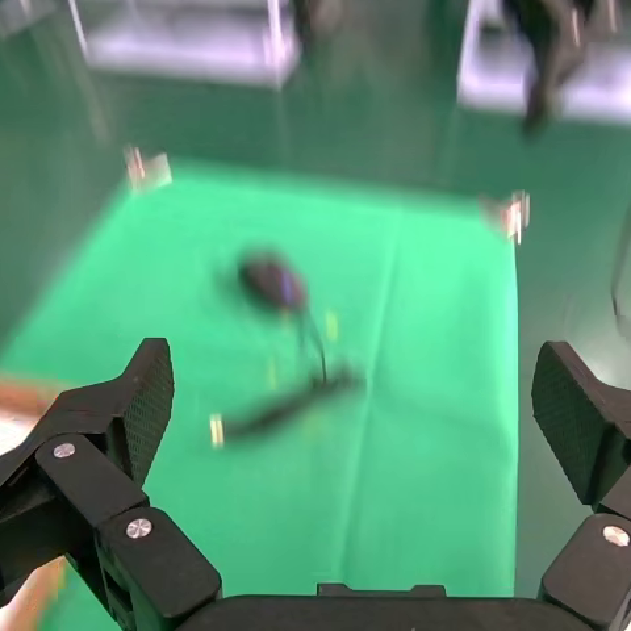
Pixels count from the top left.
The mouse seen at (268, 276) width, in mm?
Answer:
About 56 mm across.
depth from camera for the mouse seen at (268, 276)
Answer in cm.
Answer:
It's roughly 67.5 cm from the lens.
